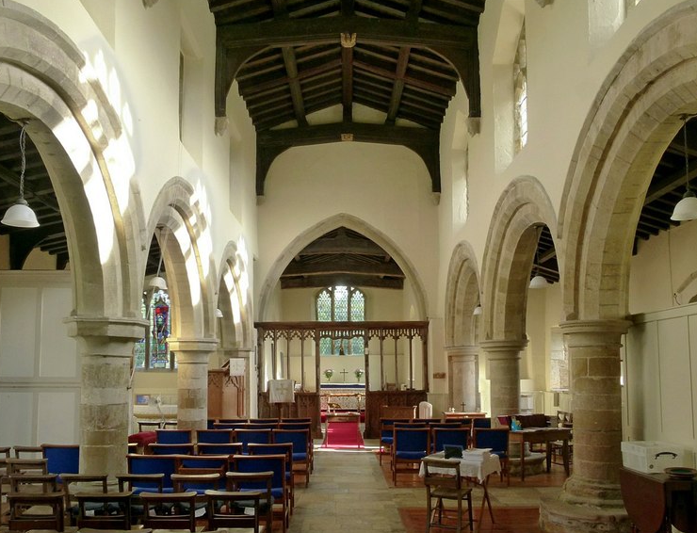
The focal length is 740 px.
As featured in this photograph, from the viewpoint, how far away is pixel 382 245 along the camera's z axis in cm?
1715

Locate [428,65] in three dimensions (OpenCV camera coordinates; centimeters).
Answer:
(148, -375, 1379)

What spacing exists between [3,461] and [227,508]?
235 cm

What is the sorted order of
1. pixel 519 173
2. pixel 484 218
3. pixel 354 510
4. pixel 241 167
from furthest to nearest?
pixel 241 167, pixel 484 218, pixel 519 173, pixel 354 510

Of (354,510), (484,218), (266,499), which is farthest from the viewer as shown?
(484,218)

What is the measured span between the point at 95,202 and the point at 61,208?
1.02ft

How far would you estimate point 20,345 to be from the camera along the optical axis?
32.0ft

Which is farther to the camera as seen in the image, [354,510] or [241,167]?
[241,167]

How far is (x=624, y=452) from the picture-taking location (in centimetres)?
633

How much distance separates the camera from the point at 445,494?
6910mm

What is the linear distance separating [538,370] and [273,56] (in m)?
10.4

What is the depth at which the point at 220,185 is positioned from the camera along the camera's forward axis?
12625 millimetres

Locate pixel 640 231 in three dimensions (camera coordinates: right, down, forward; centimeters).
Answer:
(494, -60, 1256)

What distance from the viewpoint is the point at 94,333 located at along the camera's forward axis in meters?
6.95

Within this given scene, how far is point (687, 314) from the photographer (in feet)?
19.8

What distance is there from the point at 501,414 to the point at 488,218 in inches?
117

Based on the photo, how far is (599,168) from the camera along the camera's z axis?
6.81m

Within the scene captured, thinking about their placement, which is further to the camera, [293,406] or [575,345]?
[293,406]

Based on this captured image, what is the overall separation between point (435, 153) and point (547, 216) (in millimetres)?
8484

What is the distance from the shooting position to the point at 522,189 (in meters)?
9.32

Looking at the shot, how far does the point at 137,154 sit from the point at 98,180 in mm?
1053

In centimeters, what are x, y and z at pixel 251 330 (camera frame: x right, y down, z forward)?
(-203, 134, 1565)

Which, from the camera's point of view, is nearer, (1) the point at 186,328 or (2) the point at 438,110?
(1) the point at 186,328
